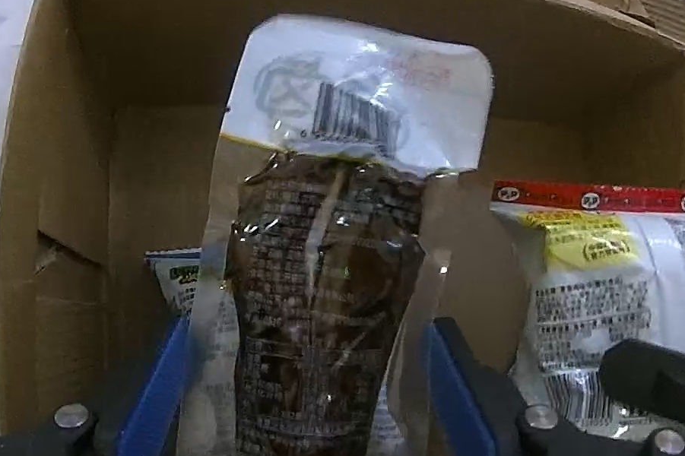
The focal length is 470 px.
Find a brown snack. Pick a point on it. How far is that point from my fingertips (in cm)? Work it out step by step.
Where the fingertips would meet: at (304, 327), depth: about 13.1 cm
Brown snack: at (325, 254), depth: about 10.6 cm
Forward = object depth - fingertip depth = 10.6 - 13.1 = -2.5 cm
Right of the fingertips: about 0.5 cm
Down from the fingertips: about -2.4 cm
Total distance = sqrt(forward^2 + right^2 + down^2) = sqrt((-2.5)^2 + 0.5^2 + (-2.4)^2) = 3.5 cm
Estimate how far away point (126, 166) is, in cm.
20.4
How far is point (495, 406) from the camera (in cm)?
7.5
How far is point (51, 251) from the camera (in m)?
0.13
